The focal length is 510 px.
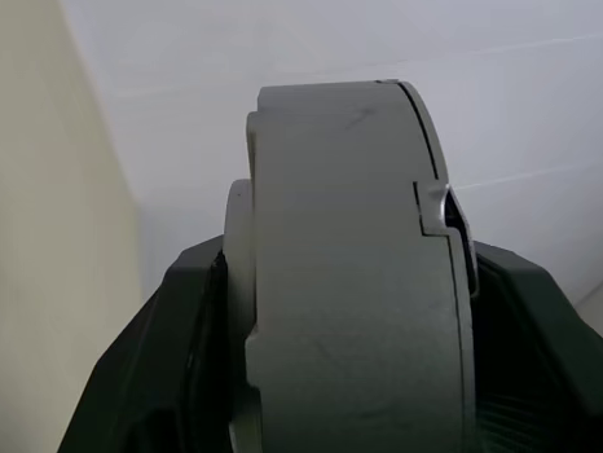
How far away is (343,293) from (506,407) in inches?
1.07

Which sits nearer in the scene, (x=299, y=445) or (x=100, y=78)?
(x=299, y=445)

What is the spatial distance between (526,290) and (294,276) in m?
0.032

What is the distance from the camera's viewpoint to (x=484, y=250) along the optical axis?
84 mm

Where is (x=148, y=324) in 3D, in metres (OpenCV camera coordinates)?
(-0.020, 0.013, 0.068)

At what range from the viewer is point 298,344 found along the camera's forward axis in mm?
66

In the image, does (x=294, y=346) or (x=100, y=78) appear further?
(x=100, y=78)

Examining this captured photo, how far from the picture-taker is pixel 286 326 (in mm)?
66

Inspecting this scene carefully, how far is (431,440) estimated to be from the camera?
0.066 meters

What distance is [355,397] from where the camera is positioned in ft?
0.214

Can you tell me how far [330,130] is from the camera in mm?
82

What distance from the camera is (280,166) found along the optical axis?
0.078 metres

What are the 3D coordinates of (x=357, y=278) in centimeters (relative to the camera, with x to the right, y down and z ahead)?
(0.7, 0.7, 6.9)

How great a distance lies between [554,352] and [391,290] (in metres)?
0.021

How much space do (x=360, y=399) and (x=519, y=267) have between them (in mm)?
32

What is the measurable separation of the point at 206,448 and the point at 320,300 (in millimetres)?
24

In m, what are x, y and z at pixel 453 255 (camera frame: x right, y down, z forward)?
(0.021, 0.004, 0.070)

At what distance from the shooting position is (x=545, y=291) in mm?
73

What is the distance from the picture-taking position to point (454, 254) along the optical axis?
0.230 ft

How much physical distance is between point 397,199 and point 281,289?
2.1 centimetres
